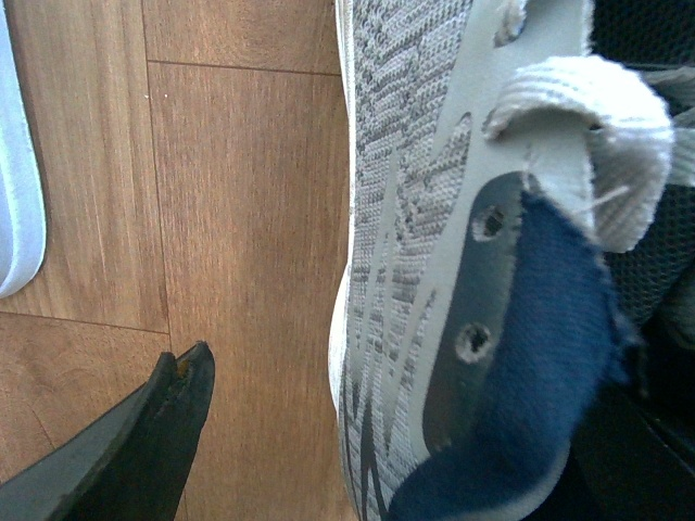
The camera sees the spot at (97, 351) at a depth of 19.3 centimeters.
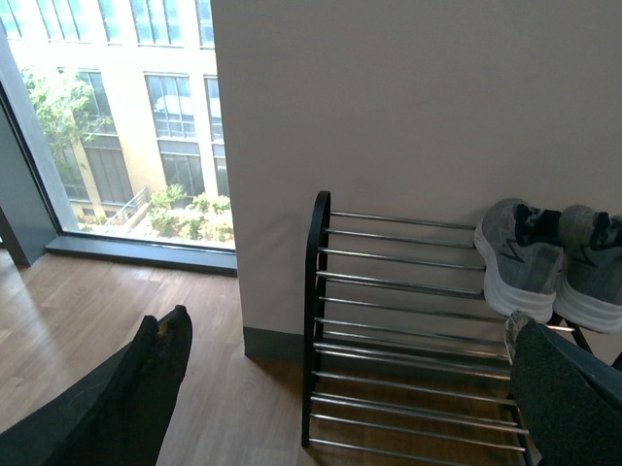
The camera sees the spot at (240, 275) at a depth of 75.7 centimeters.
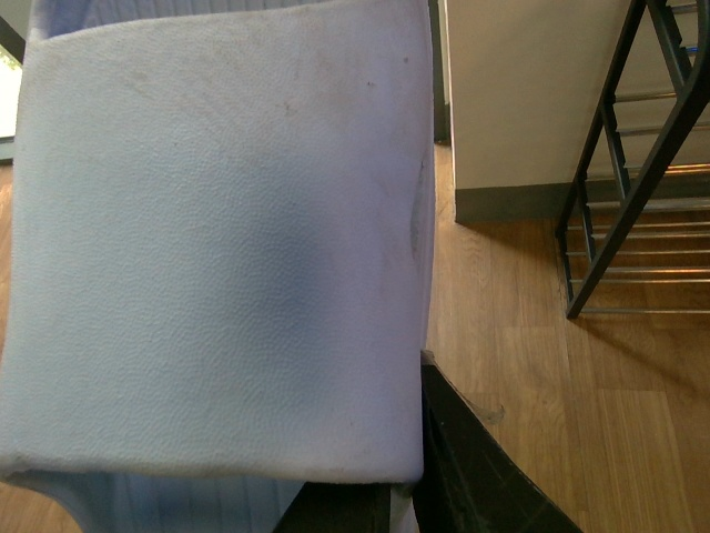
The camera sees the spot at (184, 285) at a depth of 6.1 centimeters.
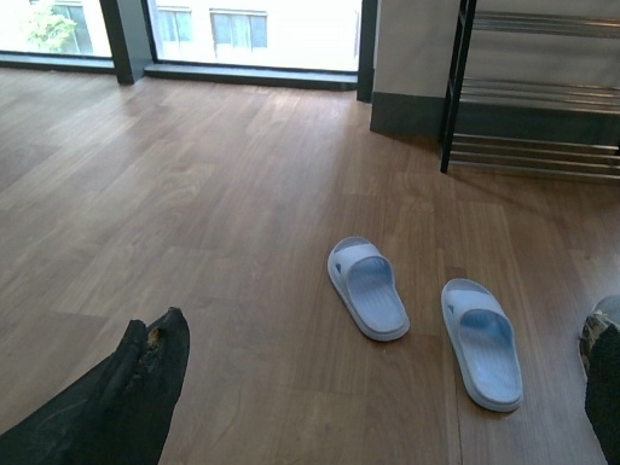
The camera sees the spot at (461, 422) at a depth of 64.6 centimeters.
